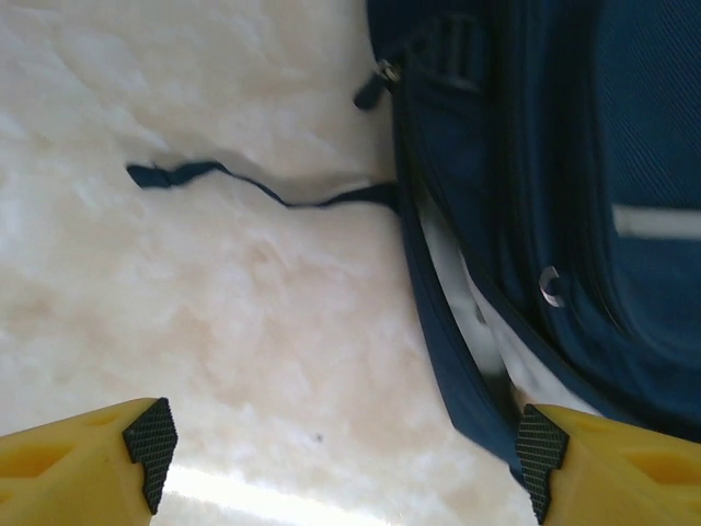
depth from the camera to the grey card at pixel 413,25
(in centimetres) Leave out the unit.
Not in this picture
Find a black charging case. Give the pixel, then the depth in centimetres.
No black charging case in this image
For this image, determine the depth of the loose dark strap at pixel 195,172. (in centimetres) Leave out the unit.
23.3
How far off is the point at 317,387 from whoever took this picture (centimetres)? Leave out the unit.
24.9
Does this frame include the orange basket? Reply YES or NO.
NO
